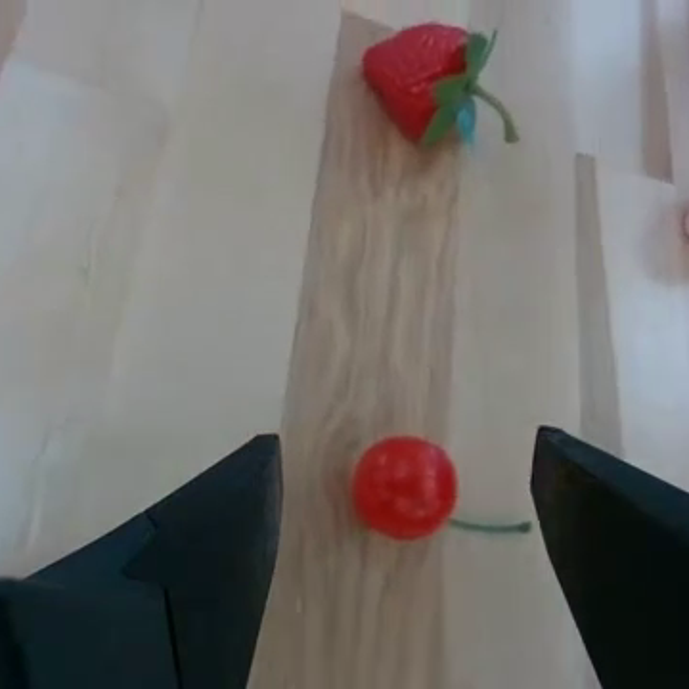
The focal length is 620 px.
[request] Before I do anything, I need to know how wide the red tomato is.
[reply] 24 millimetres
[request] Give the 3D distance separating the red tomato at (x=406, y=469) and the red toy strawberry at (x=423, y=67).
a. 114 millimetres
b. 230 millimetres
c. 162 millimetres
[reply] a
